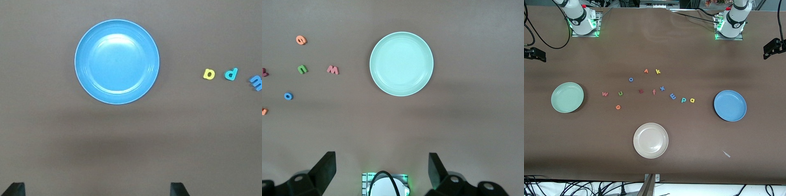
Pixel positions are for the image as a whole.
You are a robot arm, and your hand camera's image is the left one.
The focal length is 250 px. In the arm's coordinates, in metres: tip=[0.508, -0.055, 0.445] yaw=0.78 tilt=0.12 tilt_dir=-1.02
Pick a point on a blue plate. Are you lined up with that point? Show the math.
Blue plate: pixel (117, 61)
Going straight down, the gripper lands at: (114, 82)
Offset right in the picture ≈ 0.007 m
Offset up in the picture ≈ 0.051 m
Picture right, in the arm's axes = (cos(yaw), sin(yaw)) = (cos(0.78), sin(0.78)) = (0.711, 0.703)
Picture up, in the arm's axes = (-sin(yaw), cos(yaw)) = (-0.703, 0.711)
Move = offset right × picture right + offset up × picture up = 0.007 × (0.711, 0.703) + 0.051 × (-0.703, 0.711) = (-0.031, 0.041) m
Goal = tip + move = (0.508, -0.055) + (-0.031, 0.041) = (0.477, -0.014) m
Distance to move = √((-0.031)² + 0.041²) = 0.051 m
Lined up (within 0.02 m)? 0.051 ≥ 0.02, so no
